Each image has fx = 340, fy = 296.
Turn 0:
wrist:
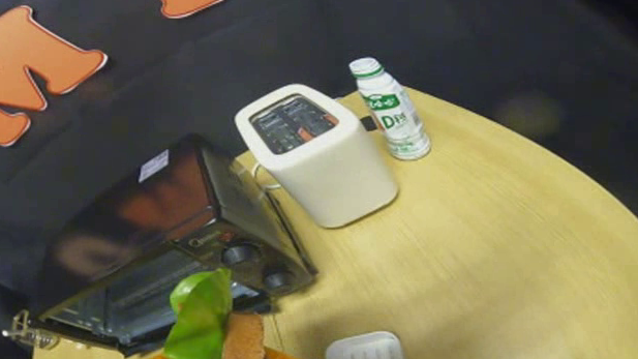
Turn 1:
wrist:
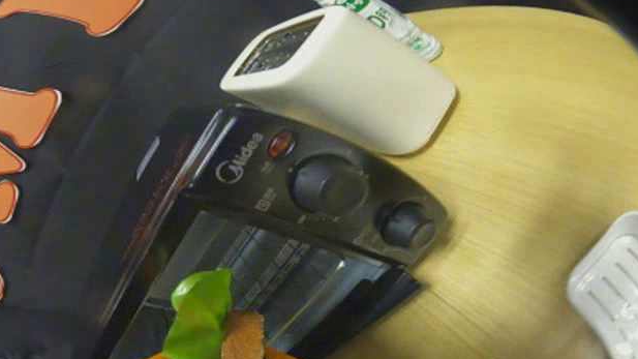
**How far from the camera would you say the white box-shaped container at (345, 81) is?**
27.2 cm

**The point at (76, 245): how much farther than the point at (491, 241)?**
39.1 cm

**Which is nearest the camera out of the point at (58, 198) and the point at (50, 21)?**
the point at (50, 21)

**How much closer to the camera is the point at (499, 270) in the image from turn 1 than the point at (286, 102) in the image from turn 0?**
24.6 cm

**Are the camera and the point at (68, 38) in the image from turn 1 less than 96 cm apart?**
yes

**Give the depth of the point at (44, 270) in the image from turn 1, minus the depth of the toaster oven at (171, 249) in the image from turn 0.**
31.1 cm

